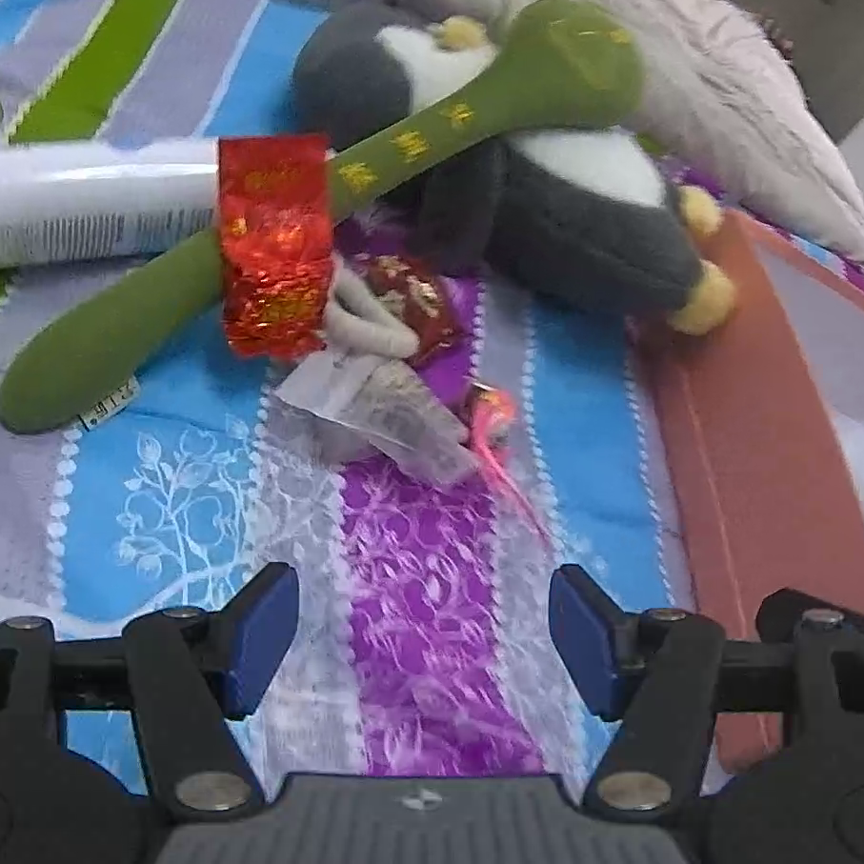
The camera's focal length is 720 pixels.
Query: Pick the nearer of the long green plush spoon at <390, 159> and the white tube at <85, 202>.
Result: the white tube
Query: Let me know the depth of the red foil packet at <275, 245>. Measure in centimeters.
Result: 30.9 centimeters
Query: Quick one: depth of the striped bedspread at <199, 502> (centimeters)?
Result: 28.5 centimeters
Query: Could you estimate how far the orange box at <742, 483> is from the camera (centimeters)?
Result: 38.2 centimeters
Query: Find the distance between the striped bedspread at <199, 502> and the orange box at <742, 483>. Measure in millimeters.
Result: 292 millimeters
